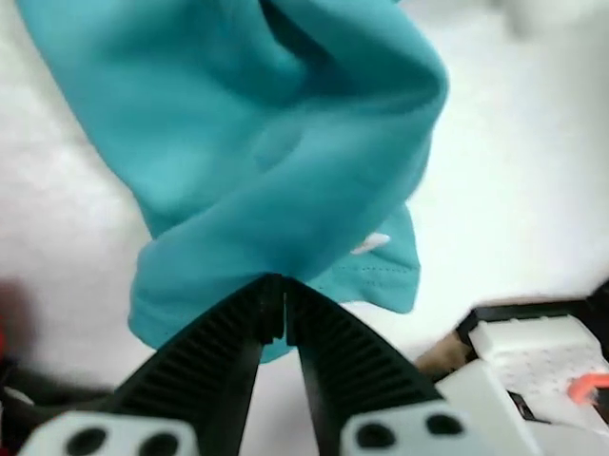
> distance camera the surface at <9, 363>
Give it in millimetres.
184 millimetres
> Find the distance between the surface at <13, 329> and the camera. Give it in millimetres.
177 millimetres
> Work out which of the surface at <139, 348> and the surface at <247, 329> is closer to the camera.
The surface at <247, 329>
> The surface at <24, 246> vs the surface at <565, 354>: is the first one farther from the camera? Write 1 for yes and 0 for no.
0
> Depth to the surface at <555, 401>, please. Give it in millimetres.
213 millimetres
